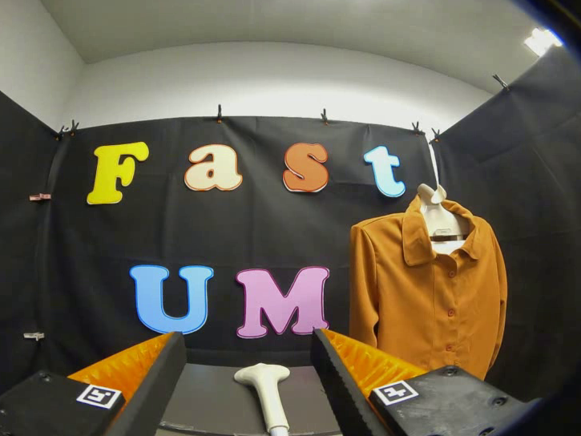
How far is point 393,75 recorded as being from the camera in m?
1.555

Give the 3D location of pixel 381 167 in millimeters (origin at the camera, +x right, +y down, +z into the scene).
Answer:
(436, -271, 1167)

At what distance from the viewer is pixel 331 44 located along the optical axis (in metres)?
1.570

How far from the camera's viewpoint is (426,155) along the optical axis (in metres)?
1.270

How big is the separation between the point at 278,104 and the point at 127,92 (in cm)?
86.9

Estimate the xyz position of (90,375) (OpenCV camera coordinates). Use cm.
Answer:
(-8.1, 7.9, 6.7)

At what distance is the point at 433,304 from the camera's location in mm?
469

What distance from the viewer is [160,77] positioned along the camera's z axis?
1.189m

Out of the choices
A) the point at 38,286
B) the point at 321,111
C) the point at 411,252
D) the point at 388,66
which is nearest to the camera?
the point at 411,252

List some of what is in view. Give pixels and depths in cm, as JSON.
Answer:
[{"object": "white garment steamer", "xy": [268, 395], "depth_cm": 35.8}]

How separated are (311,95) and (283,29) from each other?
79.1cm

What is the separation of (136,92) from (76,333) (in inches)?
57.02

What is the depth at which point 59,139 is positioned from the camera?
869 millimetres

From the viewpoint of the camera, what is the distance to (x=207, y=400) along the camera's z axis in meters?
0.366

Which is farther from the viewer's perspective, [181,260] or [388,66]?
[388,66]

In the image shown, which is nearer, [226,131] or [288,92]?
[226,131]

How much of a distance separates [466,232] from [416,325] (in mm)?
277

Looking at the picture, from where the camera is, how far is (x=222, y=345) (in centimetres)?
85.3
